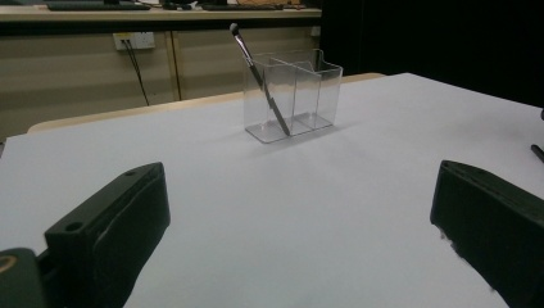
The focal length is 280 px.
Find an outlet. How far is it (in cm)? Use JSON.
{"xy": [140, 39], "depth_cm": 127.5}
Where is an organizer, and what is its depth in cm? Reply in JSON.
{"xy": [300, 78], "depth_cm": 34.2}
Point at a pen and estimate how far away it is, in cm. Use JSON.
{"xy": [235, 31], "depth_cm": 33.5}
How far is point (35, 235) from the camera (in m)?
0.219
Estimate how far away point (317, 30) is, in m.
1.764
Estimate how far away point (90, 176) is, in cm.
28.8
